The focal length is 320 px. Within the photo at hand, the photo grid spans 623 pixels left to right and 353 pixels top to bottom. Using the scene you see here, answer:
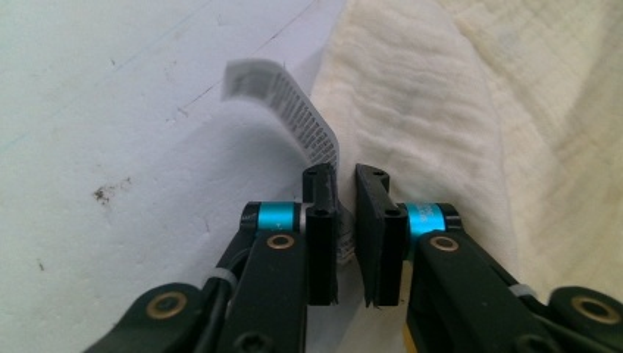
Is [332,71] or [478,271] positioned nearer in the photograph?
[478,271]

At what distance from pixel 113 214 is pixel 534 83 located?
0.18m

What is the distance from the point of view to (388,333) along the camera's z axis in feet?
0.33

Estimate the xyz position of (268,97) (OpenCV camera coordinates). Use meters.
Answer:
(-0.015, -0.028, 0.112)

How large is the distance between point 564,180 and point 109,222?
0.17 m

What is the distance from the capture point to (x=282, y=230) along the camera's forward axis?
80 mm

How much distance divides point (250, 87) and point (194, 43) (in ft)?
0.14

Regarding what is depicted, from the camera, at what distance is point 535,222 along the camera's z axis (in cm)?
11.8

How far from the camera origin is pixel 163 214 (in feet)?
0.36

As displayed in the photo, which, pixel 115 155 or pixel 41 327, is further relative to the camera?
pixel 115 155

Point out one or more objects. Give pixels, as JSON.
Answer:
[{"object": "cloth", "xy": [441, 94]}]

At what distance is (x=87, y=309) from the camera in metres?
0.10

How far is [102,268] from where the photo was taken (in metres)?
0.10

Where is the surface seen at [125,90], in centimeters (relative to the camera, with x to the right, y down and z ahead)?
(-7.5, -3.5, 12.8)

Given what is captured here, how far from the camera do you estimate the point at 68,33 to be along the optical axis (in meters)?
0.14

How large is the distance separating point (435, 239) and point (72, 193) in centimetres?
11.9

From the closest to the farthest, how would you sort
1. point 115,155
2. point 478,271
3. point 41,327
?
point 478,271 < point 41,327 < point 115,155

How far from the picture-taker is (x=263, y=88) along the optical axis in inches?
4.42
